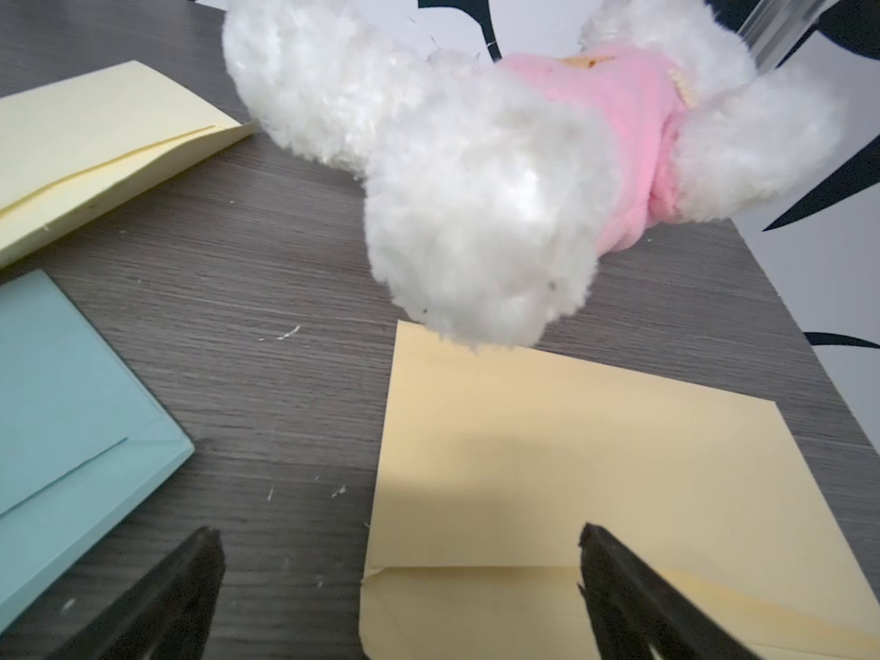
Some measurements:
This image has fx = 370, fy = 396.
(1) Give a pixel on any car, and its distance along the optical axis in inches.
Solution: I don't see any car in this image.
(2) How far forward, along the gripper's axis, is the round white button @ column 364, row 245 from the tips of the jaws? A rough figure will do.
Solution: I can't see the round white button here.
